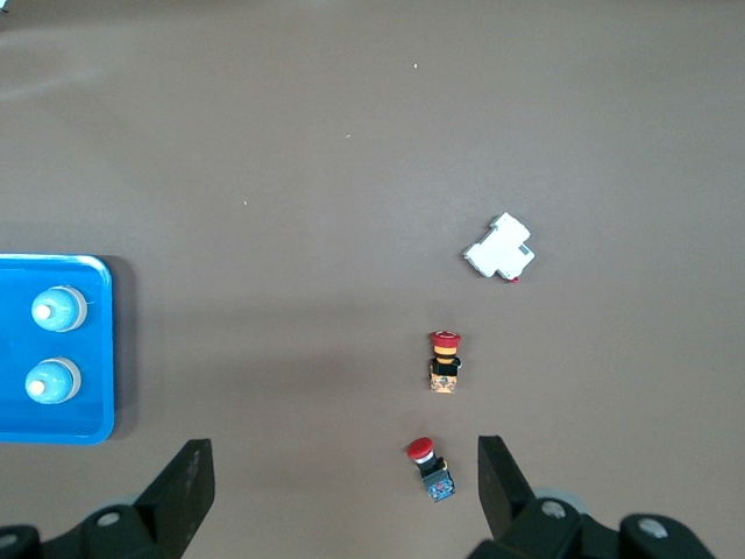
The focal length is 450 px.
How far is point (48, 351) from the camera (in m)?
0.644
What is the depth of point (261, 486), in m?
0.644
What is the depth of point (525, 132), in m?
0.594
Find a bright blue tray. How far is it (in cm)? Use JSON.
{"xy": [82, 419], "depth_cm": 64.4}
